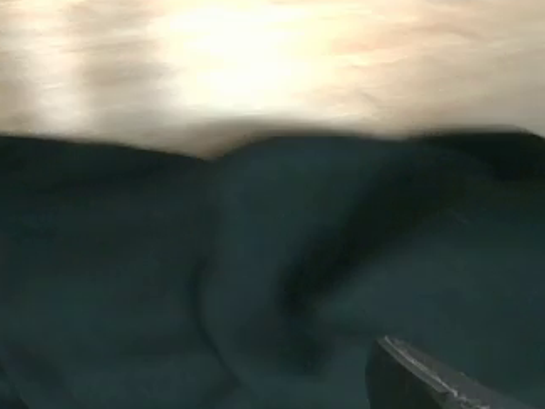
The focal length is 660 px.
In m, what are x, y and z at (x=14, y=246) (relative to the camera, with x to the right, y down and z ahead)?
(-0.090, 0.014, 0.222)

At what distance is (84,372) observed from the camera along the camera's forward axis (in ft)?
0.796

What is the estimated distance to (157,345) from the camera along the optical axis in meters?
0.255

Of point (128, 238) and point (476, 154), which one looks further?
point (476, 154)

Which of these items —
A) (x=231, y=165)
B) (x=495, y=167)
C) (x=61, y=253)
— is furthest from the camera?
(x=495, y=167)

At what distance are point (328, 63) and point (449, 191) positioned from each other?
6.8 cm

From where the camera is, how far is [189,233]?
0.822 feet

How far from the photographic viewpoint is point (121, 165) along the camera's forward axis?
0.237 metres

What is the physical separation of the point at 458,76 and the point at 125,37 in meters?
0.143

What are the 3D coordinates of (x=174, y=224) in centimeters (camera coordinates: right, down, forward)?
(-3.7, 0.8, 24.7)

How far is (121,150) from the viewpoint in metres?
0.237

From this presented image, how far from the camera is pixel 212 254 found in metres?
0.256

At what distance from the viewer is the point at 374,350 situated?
0.146 meters

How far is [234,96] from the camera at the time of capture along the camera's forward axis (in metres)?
0.253

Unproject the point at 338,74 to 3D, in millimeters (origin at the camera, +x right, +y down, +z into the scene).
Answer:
(25, -50, 269)

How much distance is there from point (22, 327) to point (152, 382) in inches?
2.28

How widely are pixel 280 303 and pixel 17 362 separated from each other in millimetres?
106

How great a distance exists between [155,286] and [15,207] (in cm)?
6.1

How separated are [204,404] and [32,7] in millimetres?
167

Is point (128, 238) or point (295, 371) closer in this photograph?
point (128, 238)

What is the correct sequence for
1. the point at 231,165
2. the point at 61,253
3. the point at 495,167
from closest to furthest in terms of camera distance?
the point at 61,253, the point at 231,165, the point at 495,167

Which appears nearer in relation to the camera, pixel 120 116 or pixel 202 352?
pixel 120 116

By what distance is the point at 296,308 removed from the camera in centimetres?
26.7
